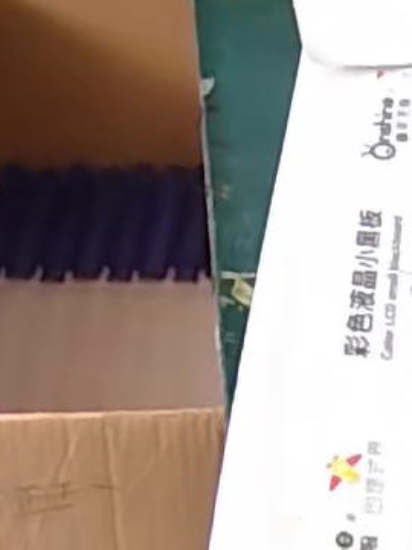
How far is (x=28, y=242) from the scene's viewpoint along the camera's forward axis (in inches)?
42.98

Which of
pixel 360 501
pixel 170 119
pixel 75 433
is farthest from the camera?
pixel 170 119

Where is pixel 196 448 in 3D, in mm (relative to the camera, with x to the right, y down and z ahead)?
(-6, 104, 587)

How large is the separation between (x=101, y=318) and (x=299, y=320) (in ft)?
2.142

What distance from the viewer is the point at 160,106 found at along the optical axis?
43.22 inches

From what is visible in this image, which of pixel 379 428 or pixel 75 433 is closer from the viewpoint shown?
pixel 379 428

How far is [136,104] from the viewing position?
1.095 m

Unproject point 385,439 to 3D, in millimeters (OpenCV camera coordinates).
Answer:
(77, 70, 411)

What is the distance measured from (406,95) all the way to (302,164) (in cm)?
9.3

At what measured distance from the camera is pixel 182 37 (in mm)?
1031

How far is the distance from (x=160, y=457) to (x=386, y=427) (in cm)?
21.3

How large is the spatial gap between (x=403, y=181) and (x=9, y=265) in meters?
0.668

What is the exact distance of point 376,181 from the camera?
0.513 meters

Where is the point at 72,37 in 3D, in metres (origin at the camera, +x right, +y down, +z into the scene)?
(-0.147, -0.263, 1.061)

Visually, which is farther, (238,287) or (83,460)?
(83,460)

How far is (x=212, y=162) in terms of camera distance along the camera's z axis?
0.534m

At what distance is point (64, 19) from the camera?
3.503 ft

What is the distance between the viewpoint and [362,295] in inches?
18.25

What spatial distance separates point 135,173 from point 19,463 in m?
0.551

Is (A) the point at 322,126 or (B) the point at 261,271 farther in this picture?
(A) the point at 322,126

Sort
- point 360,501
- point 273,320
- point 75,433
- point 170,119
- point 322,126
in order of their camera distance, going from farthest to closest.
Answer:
point 170,119 → point 75,433 → point 322,126 → point 273,320 → point 360,501

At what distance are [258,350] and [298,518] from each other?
83 mm

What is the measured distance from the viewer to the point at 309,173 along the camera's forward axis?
514mm
